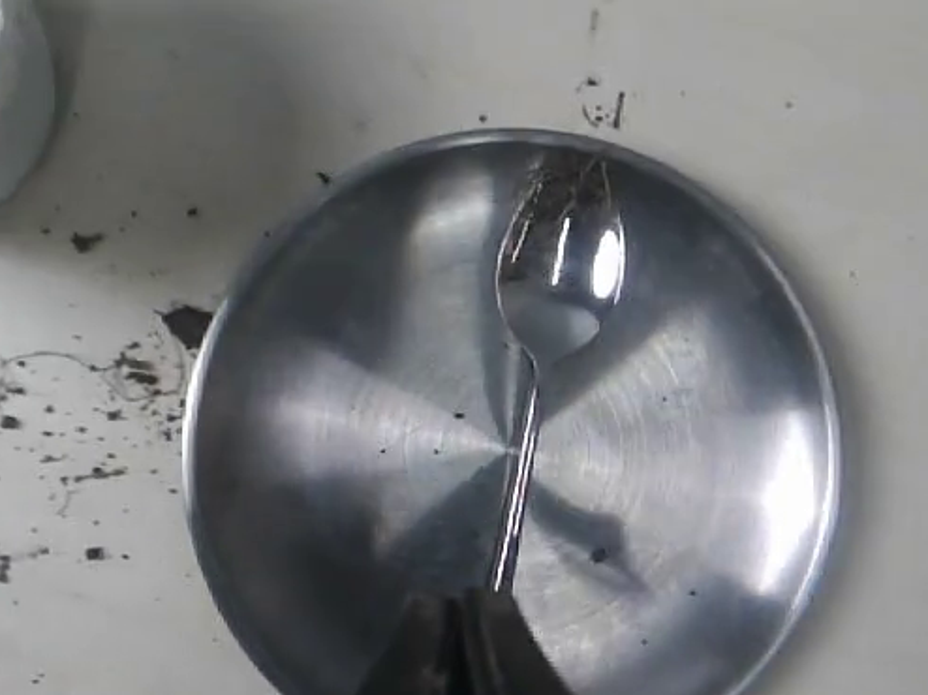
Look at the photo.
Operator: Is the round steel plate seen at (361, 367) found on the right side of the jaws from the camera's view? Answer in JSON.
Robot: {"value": false}
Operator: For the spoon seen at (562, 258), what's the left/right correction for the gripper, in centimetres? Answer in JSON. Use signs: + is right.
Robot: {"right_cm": 3.2}
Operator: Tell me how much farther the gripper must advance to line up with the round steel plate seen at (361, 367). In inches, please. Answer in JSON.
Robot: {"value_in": 7.1}
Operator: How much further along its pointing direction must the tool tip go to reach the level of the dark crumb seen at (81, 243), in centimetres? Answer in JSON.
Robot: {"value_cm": 20.3}
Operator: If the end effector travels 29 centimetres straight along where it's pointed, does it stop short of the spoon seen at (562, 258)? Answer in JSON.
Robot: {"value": false}
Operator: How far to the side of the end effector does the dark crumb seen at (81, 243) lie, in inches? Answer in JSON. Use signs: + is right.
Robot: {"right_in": -4.8}
